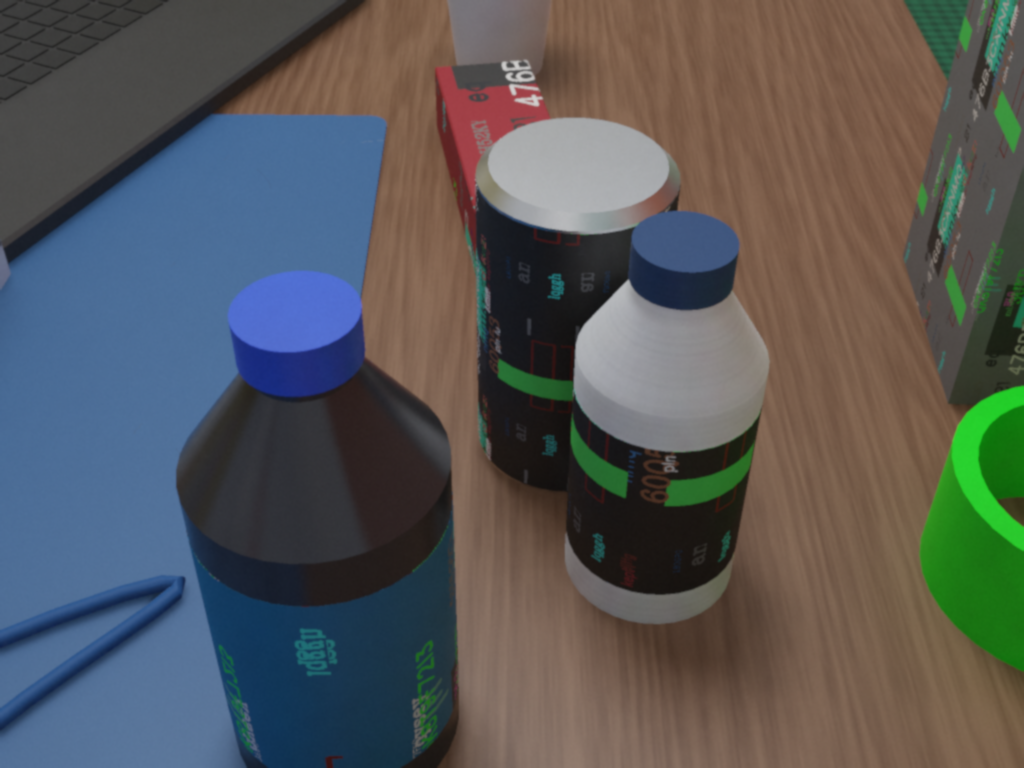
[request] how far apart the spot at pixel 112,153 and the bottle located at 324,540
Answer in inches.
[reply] around 15.1 in
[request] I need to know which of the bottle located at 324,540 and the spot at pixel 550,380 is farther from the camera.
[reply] the spot at pixel 550,380
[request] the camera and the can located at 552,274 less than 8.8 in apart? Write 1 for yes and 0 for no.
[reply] 0
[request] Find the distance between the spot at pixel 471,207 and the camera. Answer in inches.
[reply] around 21.7 in
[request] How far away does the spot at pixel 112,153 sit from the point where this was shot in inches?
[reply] around 24.1 in
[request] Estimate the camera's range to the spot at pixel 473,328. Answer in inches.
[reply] around 21.1 in
